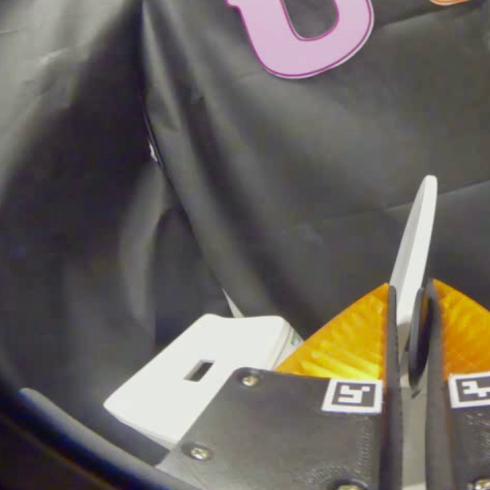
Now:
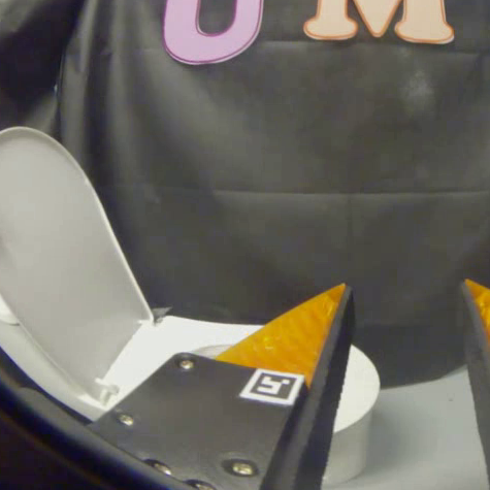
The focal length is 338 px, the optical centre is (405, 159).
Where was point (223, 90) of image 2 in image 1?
[356, 93]
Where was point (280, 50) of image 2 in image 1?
[407, 29]
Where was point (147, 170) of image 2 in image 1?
[300, 203]
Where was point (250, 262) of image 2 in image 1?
[455, 268]
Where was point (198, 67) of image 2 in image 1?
[317, 77]
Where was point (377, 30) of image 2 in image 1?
out of view
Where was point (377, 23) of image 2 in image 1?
out of view
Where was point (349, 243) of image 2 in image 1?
out of view
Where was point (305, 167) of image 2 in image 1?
out of view
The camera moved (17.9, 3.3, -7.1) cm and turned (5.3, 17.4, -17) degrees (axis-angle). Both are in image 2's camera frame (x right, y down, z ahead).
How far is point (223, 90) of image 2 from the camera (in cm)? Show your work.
Same point in image 1: (356, 93)
Lens distortion: too large to triangulate
Depth by eye ~ 66.5 cm
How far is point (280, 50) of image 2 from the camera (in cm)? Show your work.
Same point in image 1: (407, 29)
Lens distortion: too large to triangulate
Depth by eye ~ 68.0 cm
